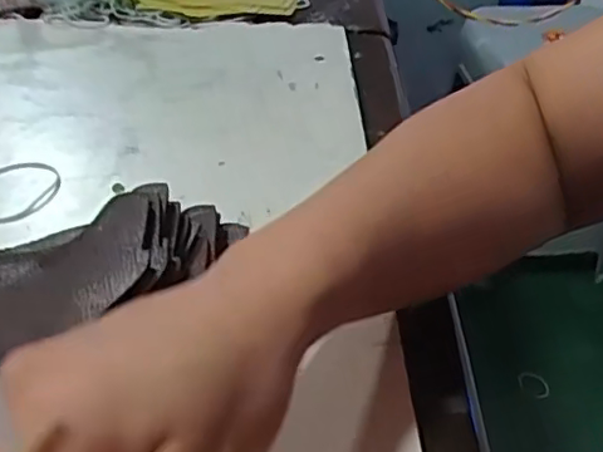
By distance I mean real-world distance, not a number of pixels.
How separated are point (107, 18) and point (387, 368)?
43.6cm

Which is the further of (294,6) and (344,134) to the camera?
(294,6)

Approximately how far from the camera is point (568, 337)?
1.21 meters

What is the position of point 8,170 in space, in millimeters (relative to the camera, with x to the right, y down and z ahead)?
(-179, -34, 430)

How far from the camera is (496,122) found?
1.053 ft

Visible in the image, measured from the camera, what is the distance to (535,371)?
4.041ft

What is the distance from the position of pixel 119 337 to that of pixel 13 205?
251mm

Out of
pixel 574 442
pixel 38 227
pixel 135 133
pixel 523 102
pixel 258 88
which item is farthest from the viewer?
pixel 574 442

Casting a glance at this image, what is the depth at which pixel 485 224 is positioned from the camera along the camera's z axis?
29.8 cm

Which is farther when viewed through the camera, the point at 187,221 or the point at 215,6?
the point at 215,6

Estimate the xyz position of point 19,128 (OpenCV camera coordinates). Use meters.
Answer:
(-0.185, -0.064, 0.461)

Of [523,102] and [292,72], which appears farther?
[292,72]

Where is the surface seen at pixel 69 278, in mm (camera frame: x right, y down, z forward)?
(-96, 22, 292)

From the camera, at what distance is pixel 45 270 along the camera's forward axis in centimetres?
29.3

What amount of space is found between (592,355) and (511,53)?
618 millimetres

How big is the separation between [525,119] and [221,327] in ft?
0.62

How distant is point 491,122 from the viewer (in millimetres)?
322

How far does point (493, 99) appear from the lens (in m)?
0.33

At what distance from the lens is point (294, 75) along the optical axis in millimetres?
525

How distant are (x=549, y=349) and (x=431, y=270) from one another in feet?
3.37

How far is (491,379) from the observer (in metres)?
1.25

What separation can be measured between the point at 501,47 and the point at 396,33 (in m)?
1.00

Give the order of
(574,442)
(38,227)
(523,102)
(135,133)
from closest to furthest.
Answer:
(523,102)
(38,227)
(135,133)
(574,442)
